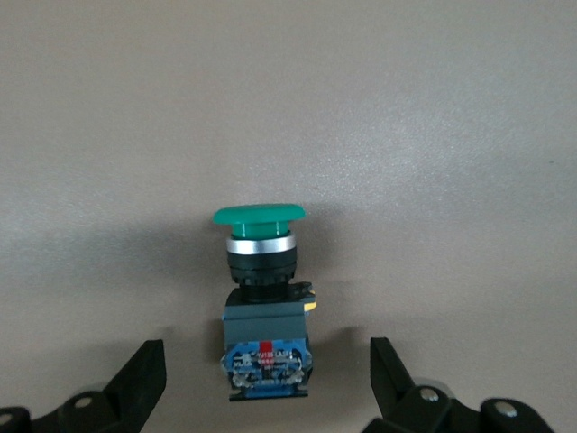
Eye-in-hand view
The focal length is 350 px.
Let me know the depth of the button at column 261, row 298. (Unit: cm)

about 14.1 cm

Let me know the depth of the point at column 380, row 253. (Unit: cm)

about 16.2 cm

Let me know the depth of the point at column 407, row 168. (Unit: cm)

about 16.0 cm

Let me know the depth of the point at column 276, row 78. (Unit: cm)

about 16.0 cm

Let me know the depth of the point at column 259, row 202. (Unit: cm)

about 16.3 cm

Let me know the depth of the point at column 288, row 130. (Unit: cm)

about 16.1 cm

